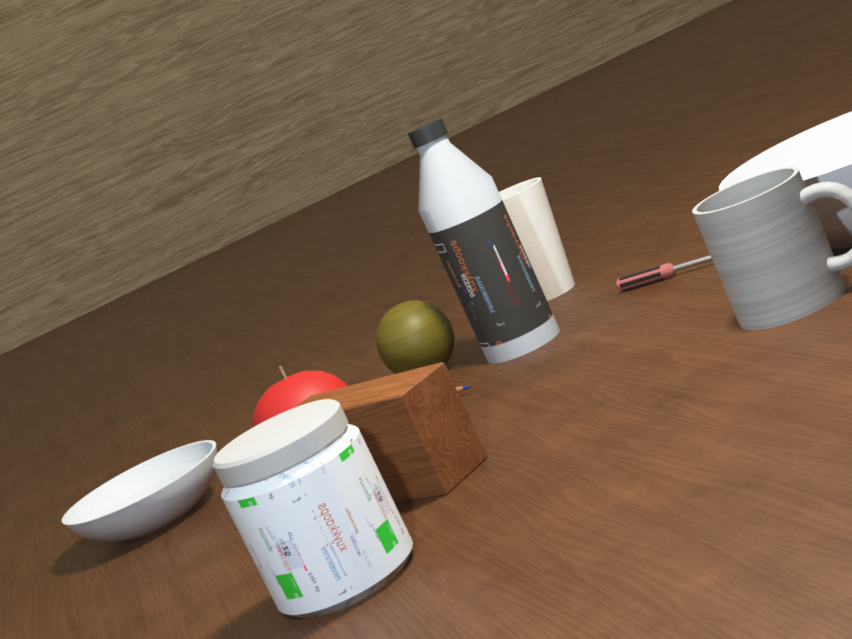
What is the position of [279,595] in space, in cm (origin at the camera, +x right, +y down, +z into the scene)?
(-8.0, 15.1, 77.2)

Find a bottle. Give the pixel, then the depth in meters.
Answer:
(480, 249), 1.107 meters

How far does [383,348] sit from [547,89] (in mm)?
2704

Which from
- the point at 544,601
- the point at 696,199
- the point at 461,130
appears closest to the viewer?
the point at 544,601

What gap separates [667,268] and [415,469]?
0.363 m

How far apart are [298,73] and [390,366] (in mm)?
2510

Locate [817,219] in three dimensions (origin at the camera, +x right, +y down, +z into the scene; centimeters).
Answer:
(25.2, -6.4, 90.5)

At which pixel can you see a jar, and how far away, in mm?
[312,510], 748 mm

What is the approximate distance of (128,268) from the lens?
3488mm

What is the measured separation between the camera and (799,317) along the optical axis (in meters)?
0.896

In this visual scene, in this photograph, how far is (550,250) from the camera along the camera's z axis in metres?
1.266

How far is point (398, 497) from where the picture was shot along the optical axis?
897 millimetres

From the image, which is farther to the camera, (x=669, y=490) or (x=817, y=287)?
(x=817, y=287)

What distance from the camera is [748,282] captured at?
90.1 cm

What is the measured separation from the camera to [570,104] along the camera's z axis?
10.088 ft

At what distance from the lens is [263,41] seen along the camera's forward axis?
3.551 meters

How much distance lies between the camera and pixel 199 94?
11.528ft

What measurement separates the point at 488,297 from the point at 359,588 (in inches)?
15.84

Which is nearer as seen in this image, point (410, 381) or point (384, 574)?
point (384, 574)
